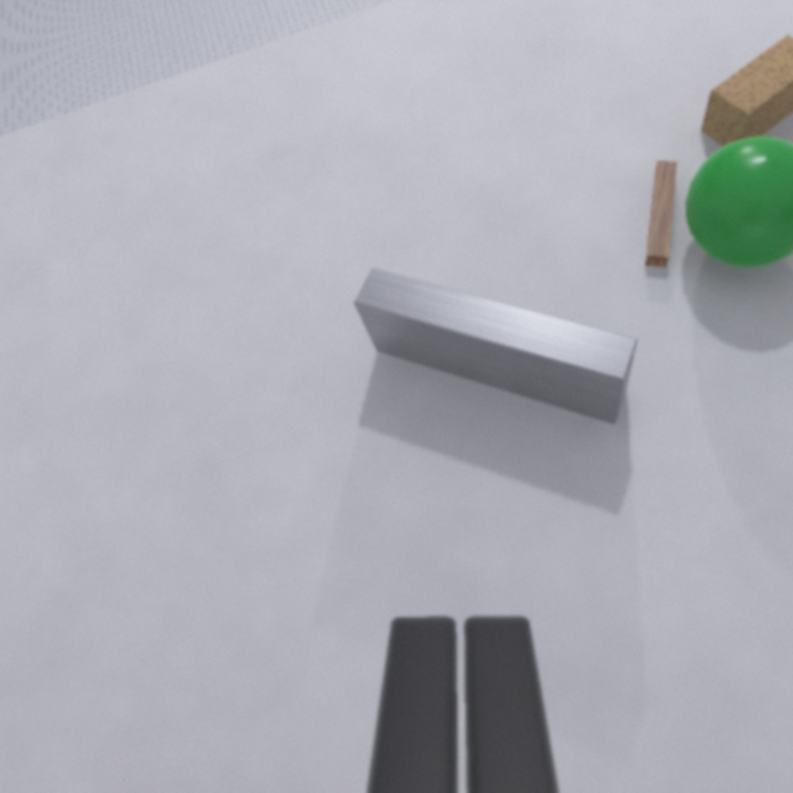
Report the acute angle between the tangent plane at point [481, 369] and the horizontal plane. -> 90 deg
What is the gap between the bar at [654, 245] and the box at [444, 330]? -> 7.7 cm
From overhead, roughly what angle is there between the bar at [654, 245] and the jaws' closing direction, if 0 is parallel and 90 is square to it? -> 78 deg
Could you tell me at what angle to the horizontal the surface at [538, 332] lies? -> 0 deg
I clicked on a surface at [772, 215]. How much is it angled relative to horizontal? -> 50 deg
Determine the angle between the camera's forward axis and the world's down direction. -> 27 deg
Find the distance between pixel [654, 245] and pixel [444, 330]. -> 13.9 cm
